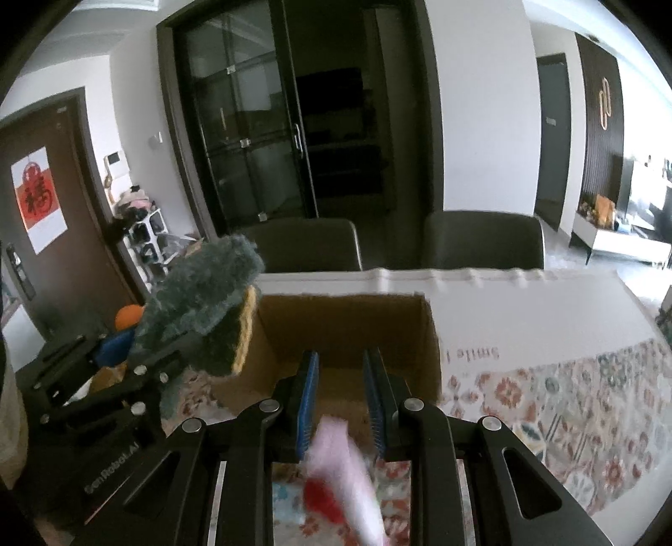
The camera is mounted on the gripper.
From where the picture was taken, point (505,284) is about 51.3 cm away.
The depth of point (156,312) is 12.7 cm.
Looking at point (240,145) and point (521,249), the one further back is point (240,145).
